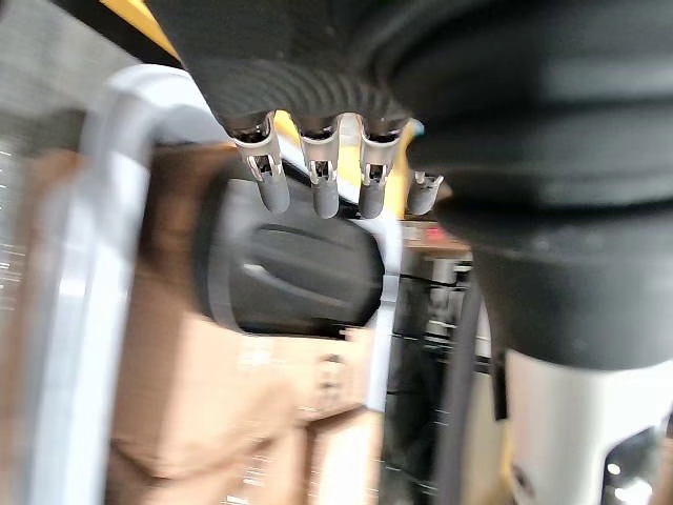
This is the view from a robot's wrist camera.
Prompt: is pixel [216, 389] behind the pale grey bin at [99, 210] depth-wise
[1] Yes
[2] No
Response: [1]

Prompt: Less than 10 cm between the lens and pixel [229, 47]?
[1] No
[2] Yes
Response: [2]

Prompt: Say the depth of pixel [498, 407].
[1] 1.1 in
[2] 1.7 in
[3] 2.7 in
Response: [3]

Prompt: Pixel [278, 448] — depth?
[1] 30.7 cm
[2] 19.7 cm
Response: [1]

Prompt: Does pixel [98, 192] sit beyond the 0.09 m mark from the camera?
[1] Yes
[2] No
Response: [1]

